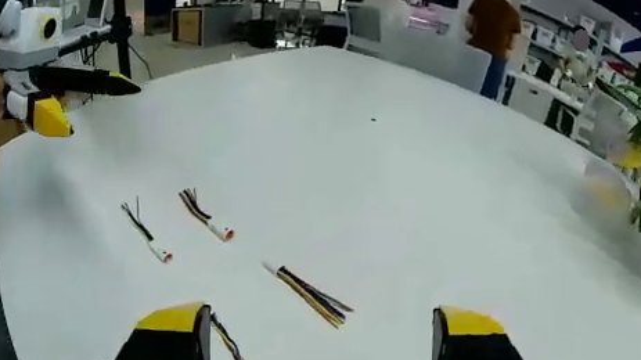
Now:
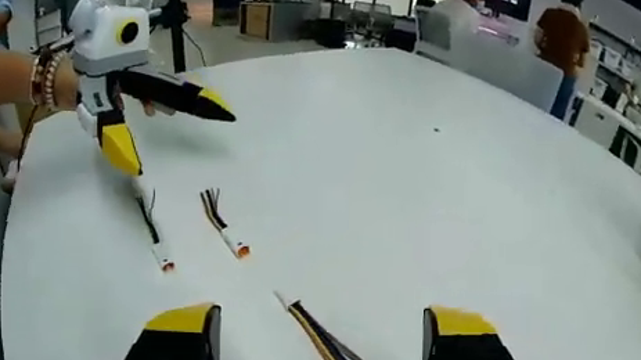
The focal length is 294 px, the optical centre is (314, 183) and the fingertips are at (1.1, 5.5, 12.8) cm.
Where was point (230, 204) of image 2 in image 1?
[207, 199]
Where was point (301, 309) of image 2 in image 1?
[287, 272]
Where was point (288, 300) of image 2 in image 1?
[275, 267]
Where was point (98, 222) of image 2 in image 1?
[89, 230]
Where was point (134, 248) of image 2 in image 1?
[130, 248]
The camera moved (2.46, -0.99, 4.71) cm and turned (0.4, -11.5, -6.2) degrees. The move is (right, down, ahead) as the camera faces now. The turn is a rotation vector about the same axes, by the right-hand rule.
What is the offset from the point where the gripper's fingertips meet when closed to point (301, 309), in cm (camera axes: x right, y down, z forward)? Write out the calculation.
Same point in image 1: (287, 272)
Lens distortion: small
Corrected for the turn = (287, 272) rotated by (-0.4, 11.5, 6.2) degrees = (336, 274)
Parallax in x = 336 - 301 = 35 px
Pixels from centre = 336 - 314 = 22 px
Depth = (focal length * move right - pixels from centre * move ahead) / parallax = (294 * 2.46 - 22 * 4.71) / 35 = (723.24 - 103.62) / 35 = 619.62 / 35 = 17.7 cm
Right of the camera: about -0.9 cm
Down from the camera: about 8.2 cm
From the fingertips = (right, down, depth) - fingertips = (-0.9, 8.2, 17.7) - (1.1, 5.5, 12.8) = (-2.0, 2.7, 4.9) cm
Would the fingertips close on that exact spot? no
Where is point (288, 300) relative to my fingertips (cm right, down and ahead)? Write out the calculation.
Same point in image 1: (275, 267)
Lens distortion: small
Corrected for the turn = (275, 267) rotated by (-0.4, 11.5, 6.2) degrees = (325, 267)
Parallax in x = 325 - 288 = 37 px
Pixels from centre = 325 - 314 = 11 px
Depth = (focal length * move right - pixels from centre * move ahead) / parallax = (294 * 2.46 - 11 * 4.71) / 37 = (723.24 - 51.81) / 37 = 671.43 / 37 = 18.1 cm
Right of the camera: about -1.7 cm
Down from the camera: about 7.7 cm
From the fingertips = (right, down, depth) - fingertips = (-1.7, 7.7, 18.1) - (1.1, 5.5, 12.8) = (-2.8, 2.2, 5.3) cm
Would the fingertips close on that exact spot? no
